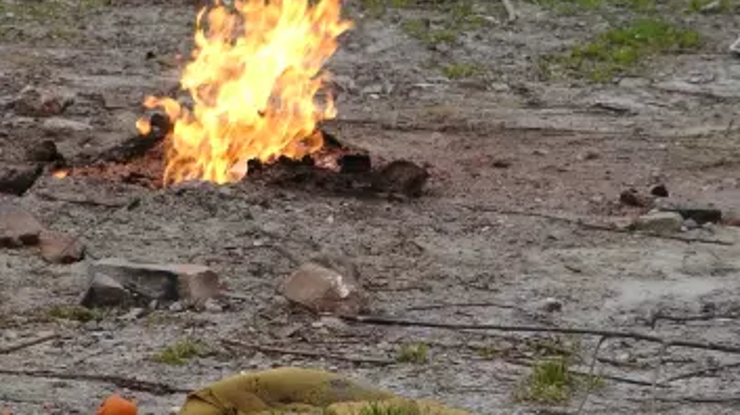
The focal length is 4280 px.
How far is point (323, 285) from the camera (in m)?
12.602
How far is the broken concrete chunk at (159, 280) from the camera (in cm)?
1272.7
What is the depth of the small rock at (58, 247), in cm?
1347.7
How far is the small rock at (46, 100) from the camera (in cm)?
1682.8
